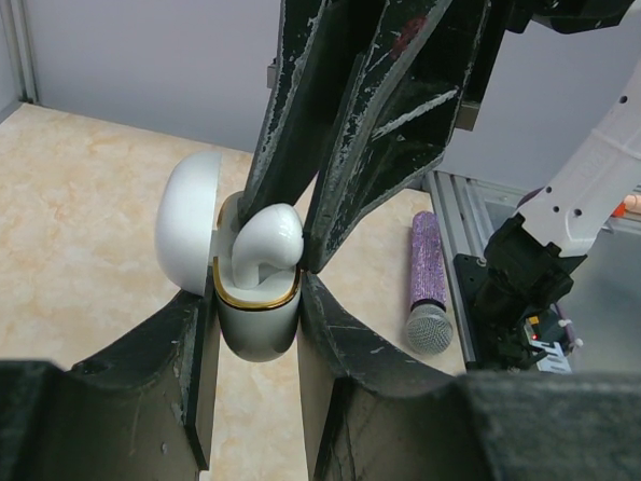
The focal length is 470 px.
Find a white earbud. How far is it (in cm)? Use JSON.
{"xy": [269, 238], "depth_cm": 10.6}
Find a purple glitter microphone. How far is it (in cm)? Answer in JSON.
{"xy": [428, 329], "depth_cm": 51.7}
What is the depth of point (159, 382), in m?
0.06
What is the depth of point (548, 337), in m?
0.58
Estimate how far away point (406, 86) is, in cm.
14.2
